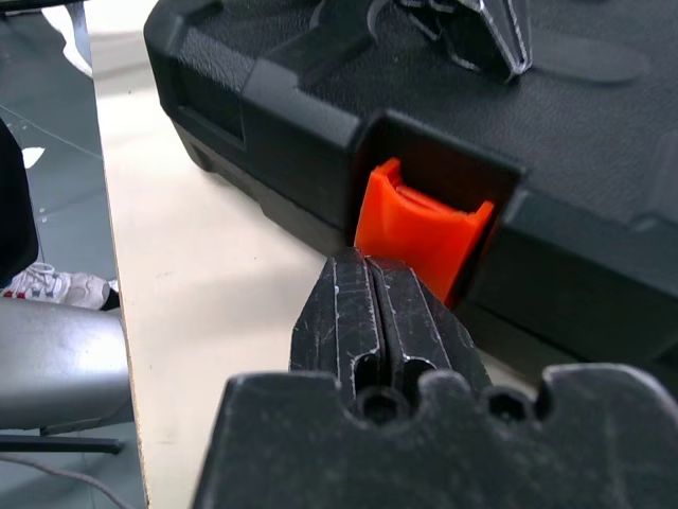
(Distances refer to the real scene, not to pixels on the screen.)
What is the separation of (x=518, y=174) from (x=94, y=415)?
1.105 feet

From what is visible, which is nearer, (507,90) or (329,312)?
(329,312)

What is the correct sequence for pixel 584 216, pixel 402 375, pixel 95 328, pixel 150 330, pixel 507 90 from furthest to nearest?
pixel 95 328, pixel 150 330, pixel 507 90, pixel 584 216, pixel 402 375

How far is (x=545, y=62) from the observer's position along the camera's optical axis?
116mm

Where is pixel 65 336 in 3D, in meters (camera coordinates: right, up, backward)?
(-0.188, -0.059, -0.291)

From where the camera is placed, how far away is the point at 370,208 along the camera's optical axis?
0.344ft

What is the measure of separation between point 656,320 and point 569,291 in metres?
0.016

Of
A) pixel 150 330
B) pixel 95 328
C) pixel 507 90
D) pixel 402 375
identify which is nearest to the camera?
pixel 402 375

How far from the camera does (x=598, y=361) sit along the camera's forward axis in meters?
0.095

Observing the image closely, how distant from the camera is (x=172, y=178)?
0.563 feet

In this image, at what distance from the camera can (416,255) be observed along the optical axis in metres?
0.103

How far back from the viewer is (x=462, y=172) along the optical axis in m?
0.095

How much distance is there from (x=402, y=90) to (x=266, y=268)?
0.073m

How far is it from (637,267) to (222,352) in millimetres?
107

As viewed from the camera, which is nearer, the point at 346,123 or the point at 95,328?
the point at 346,123

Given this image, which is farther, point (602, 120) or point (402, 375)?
point (602, 120)

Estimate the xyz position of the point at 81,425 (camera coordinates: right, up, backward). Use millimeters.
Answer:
(-198, -136, -325)

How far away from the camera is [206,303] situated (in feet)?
0.449

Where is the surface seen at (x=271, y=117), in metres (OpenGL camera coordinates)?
(-0.016, 0.036, -0.110)

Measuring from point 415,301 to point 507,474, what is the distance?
0.115ft

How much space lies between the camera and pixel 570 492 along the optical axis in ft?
0.127

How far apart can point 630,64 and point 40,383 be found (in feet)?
1.116

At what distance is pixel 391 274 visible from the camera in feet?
0.291
